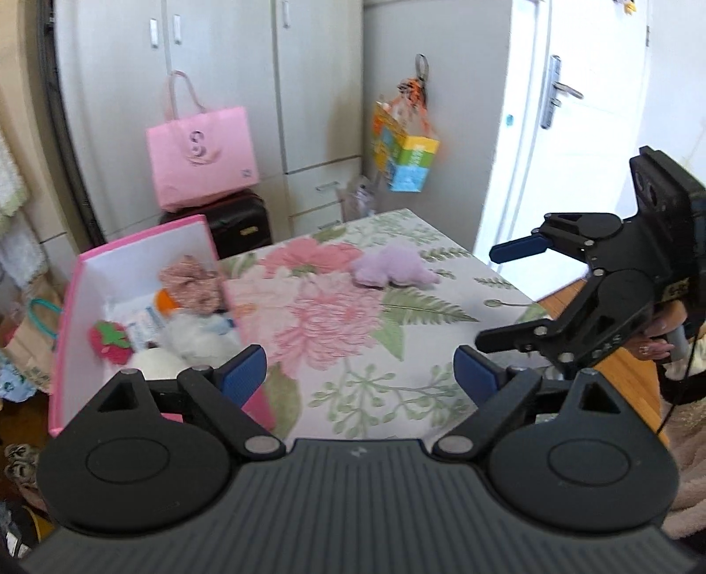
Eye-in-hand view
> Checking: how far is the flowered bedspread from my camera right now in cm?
37.4cm
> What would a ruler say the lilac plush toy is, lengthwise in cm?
10.4cm
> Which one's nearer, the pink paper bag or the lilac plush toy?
the lilac plush toy
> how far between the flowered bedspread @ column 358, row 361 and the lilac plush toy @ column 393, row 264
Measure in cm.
15.4cm
